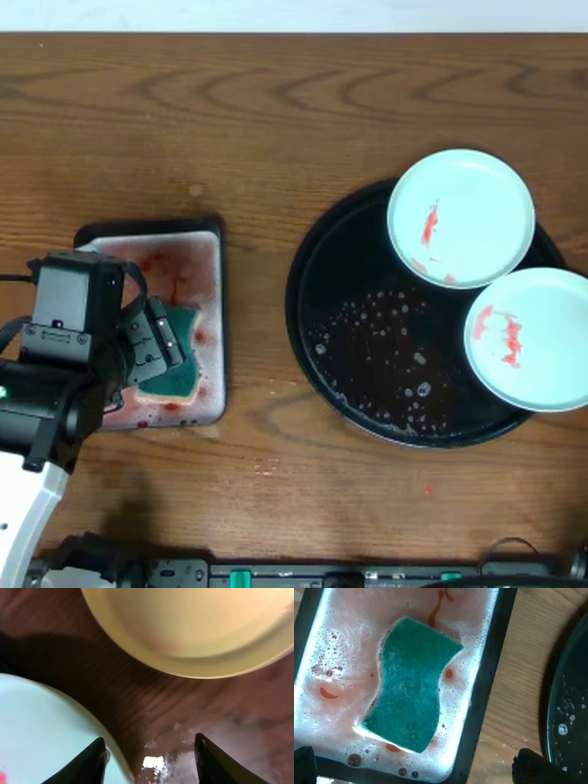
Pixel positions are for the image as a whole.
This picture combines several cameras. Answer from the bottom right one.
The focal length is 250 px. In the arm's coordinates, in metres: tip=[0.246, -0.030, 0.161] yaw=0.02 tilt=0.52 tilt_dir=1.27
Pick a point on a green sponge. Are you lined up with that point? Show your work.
Green sponge: at (413, 683)
Spot straight below the gripper: (387, 712)
Error right in the picture ~ 0.025 m
Error up in the picture ~ 0.028 m
Picture right, in the arm's axes = (cos(yaw), sin(yaw)) = (cos(0.02), sin(0.02)) = (1.000, 0.020)
Picture up, in the arm's axes = (-sin(yaw), cos(yaw)) = (-0.020, 1.000)
Move = error right * picture right + error up * picture up = 0.025 * (1.000, 0.020) + 0.028 * (-0.020, 1.000) = (0.024, 0.029) m
Goal = tip + move = (0.246, -0.030) + (0.024, 0.029) = (0.270, -0.001) m
Length of the move = sqrt(0.024**2 + 0.029**2) = 0.038 m
Lined up (within 0.02 m)? 0.038 >= 0.02, so no
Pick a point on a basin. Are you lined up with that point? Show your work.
Basin: at (492, 648)
Spot straight below the gripper: (387, 712)
Error right in the picture ~ 0.112 m
Error up in the picture ~ 0.065 m
Picture right, in the arm's axes = (cos(yaw), sin(yaw)) = (cos(0.02), sin(0.02)) = (1.000, 0.020)
Picture up, in the arm's axes = (-sin(yaw), cos(yaw)) = (-0.020, 1.000)
Move = error right * picture right + error up * picture up = 0.112 * (1.000, 0.020) + 0.065 * (-0.020, 1.000) = (0.111, 0.067) m
Goal = tip + move = (0.246, -0.030) + (0.111, 0.067) = (0.357, 0.037) m
Length of the move = sqrt(0.111**2 + 0.067**2) = 0.130 m
Lined up (within 0.02 m)? 0.130 >= 0.02, so no
